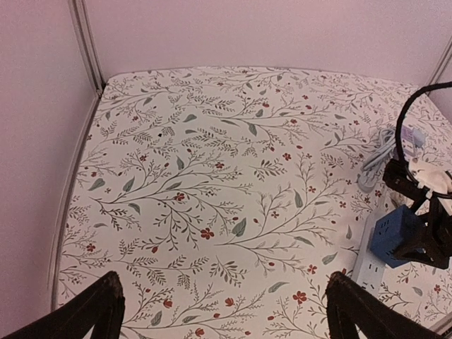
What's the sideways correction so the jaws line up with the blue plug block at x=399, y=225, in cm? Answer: right by 22.6
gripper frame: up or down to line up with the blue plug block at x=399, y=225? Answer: down
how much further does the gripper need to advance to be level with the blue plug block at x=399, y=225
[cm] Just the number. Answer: 13.1
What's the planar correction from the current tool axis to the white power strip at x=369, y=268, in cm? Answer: right by 21.4, then down by 17.1
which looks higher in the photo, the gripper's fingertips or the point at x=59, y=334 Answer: the gripper's fingertips
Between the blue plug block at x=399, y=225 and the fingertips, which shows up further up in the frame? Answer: the blue plug block at x=399, y=225
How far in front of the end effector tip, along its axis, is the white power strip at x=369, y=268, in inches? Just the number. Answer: 5.4
